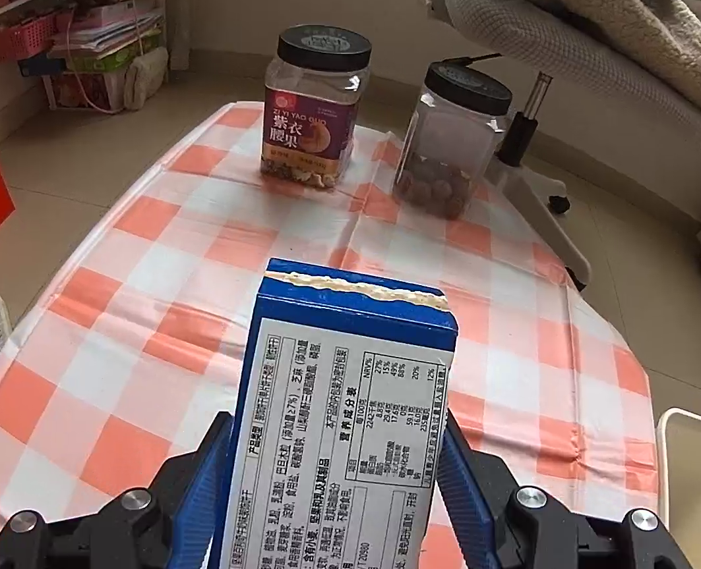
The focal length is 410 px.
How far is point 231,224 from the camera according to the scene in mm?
394

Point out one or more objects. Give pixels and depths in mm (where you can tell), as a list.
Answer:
- purple-labelled nut jar [313, 108]: 373 mm
- clear jar [452, 138]

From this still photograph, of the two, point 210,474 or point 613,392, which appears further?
point 613,392

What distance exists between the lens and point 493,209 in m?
0.495

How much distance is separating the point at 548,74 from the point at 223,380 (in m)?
0.503

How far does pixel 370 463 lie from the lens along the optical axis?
0.096m

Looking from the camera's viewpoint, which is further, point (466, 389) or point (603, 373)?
point (603, 373)

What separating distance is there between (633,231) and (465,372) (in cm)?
116.1

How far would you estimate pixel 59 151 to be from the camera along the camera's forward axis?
0.865m

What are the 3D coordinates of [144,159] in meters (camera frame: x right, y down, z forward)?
(-0.500, -0.320, 0.877)

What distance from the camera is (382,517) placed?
0.091 m

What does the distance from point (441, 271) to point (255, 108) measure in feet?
1.223

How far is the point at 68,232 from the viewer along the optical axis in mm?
690

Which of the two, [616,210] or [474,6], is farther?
[616,210]

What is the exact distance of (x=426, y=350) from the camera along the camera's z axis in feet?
0.353

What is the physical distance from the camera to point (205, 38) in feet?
3.724

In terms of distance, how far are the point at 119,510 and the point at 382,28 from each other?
4.289 ft

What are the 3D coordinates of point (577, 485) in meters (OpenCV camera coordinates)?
(0.197, 0.166, 0.276)
